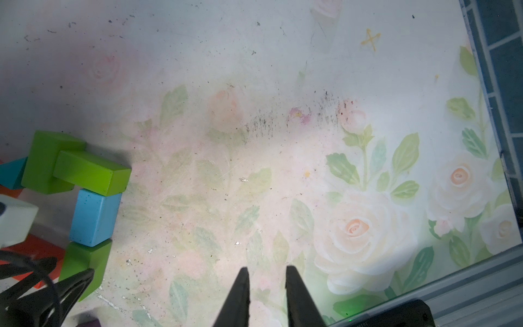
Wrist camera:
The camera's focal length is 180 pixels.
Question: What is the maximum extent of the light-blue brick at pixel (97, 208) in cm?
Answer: around 5.8 centimeters

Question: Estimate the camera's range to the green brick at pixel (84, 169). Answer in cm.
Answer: around 20.5 centimeters

